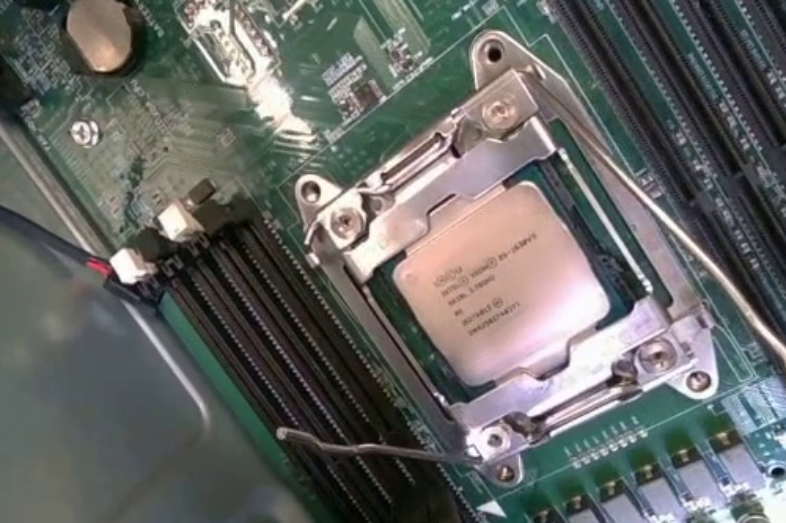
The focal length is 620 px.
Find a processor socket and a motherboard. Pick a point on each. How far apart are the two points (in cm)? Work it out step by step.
Processor socket: at (499, 286), depth ≈ 15.2 cm
Motherboard: at (450, 204), depth ≈ 15.1 cm
Offset across the image ≈ 2.3 cm
Depth offset = 15.2 - 15.1 = 0.1 cm
Total distance = √(offset across the image² + depth offset²) = √(2.3² + 0.1²) = 2.3 cm
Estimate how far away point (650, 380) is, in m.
0.152
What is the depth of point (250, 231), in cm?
16.8
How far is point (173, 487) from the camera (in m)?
0.163
